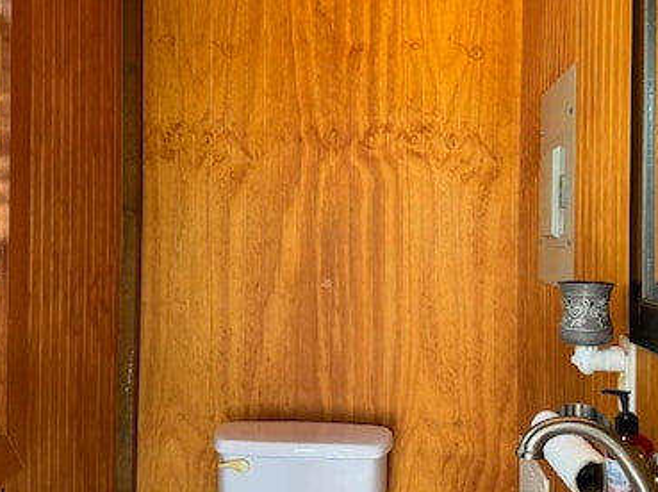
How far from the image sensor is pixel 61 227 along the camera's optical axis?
165 centimetres

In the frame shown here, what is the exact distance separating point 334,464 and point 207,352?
48 cm

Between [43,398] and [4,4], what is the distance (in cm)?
79

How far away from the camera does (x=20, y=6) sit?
1.41 m

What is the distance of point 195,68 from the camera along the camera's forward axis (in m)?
2.06

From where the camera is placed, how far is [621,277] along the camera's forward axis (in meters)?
1.13

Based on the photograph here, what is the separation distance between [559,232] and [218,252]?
0.95 m

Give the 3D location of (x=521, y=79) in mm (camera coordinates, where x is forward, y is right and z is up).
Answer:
(1986, 520, 450)

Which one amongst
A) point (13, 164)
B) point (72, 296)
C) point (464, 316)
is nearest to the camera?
point (13, 164)

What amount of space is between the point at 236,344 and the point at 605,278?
114 cm

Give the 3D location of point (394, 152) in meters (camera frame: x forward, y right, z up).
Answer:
(2.03, 0.18, 0.26)

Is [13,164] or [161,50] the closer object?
[13,164]

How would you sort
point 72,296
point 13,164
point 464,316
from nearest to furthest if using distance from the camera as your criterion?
point 13,164
point 72,296
point 464,316

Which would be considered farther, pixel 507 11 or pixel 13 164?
pixel 507 11

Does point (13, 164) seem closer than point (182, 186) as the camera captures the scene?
Yes

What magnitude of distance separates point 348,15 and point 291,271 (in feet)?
2.36

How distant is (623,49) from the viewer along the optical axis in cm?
112

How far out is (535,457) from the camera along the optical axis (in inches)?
34.7

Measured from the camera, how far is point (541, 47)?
1749 millimetres

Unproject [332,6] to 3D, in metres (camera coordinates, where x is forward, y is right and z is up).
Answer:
(2.02, 0.01, 0.66)

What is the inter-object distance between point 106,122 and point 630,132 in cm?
130

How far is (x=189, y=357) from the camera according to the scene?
82.6 inches

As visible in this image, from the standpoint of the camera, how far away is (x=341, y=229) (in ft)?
6.71
